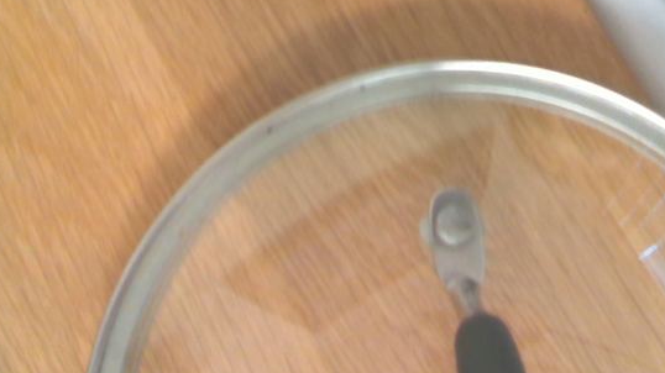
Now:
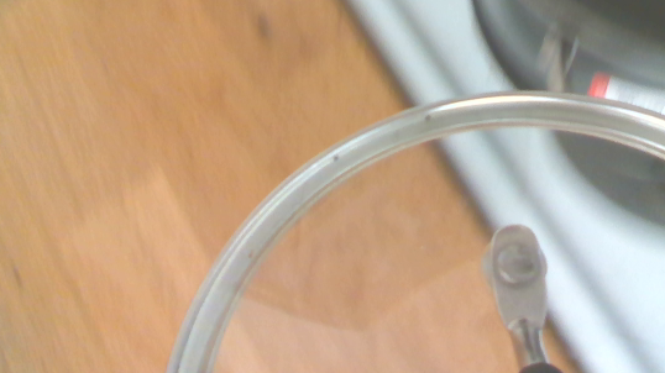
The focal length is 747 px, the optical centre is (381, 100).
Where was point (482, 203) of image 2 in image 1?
out of view
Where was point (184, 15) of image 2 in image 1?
out of view
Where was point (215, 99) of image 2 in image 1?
out of view
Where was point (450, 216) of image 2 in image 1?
out of view
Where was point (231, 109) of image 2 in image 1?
out of view
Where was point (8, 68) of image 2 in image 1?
out of view
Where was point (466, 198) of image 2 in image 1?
out of view
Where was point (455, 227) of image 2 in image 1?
out of view
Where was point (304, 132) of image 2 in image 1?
out of view
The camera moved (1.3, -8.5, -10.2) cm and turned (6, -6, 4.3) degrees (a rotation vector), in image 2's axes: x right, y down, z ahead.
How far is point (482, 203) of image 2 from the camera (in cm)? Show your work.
Same point in image 1: out of view, so can't triangulate
Depth: about 30.5 cm
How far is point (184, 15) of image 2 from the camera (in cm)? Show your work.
Same point in image 1: out of view, so can't triangulate
Depth: about 33.8 cm
